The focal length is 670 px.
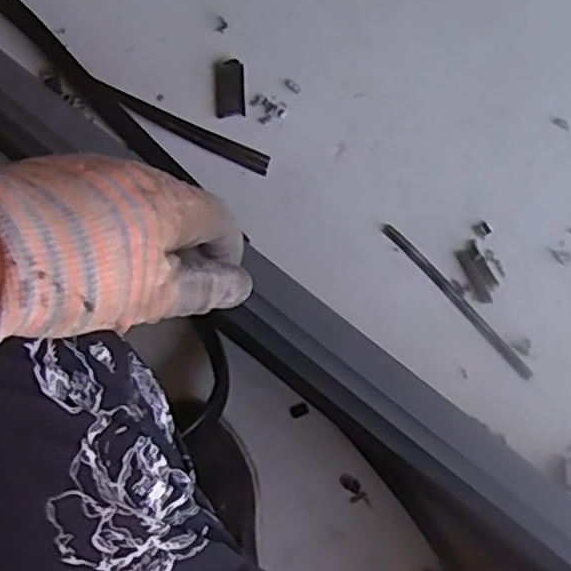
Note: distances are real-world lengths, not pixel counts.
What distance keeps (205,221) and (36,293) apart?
0.087m

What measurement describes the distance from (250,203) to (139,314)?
47.3cm

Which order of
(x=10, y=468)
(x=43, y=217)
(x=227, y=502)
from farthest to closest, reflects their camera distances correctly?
(x=227, y=502) > (x=10, y=468) > (x=43, y=217)

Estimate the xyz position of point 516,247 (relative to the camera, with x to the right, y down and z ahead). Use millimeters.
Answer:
(253, -42, 713)

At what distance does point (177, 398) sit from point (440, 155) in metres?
0.388

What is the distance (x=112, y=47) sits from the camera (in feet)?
2.635

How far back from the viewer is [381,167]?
74.6cm

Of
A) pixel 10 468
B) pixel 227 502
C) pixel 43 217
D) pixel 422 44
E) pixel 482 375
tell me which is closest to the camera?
pixel 43 217

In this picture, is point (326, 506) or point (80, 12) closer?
point (326, 506)

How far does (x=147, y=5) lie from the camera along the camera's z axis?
32.10 inches

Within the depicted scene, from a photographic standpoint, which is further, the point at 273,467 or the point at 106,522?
the point at 273,467

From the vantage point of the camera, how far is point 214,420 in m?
0.643

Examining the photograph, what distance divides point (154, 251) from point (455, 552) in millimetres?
499

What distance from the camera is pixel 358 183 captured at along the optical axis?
746 millimetres

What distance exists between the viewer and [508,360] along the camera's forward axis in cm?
69.3

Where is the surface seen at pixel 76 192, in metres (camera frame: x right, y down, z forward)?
(-0.079, -0.035, 0.263)

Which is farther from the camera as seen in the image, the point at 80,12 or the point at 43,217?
the point at 80,12

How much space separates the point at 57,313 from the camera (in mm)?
249

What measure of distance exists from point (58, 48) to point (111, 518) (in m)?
0.653

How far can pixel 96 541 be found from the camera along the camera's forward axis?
0.287 metres

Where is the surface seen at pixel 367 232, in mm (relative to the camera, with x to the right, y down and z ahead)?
(91, -58, 733)

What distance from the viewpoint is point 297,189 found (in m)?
0.750

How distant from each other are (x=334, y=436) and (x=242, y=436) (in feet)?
0.307
